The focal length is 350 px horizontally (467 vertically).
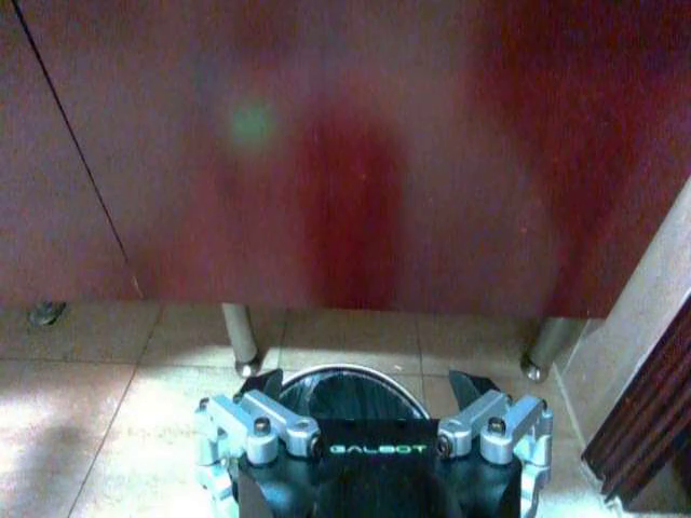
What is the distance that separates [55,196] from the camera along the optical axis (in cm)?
46.9

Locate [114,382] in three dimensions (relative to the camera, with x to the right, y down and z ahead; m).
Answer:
(-0.477, 0.179, 0.715)

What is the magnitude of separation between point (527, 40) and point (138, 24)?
39.5cm

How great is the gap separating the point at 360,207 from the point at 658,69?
1.100 feet

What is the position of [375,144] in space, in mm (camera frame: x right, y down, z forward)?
(32, -108, 414)

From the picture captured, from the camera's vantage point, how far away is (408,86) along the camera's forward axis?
1.245ft

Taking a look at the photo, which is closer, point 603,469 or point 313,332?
point 603,469

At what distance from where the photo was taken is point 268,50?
365 millimetres

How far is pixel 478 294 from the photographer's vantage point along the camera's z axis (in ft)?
1.75

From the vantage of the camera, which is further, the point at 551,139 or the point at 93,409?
the point at 93,409

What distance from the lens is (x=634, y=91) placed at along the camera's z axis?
373 mm

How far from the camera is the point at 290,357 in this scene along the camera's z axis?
0.74 m

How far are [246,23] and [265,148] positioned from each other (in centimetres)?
10.4

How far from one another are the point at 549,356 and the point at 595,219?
0.28 m

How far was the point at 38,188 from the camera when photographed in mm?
463

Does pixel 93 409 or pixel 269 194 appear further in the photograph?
pixel 93 409

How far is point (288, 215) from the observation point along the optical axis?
472 mm

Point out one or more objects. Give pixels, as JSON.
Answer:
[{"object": "black trash bin", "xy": [346, 394]}]
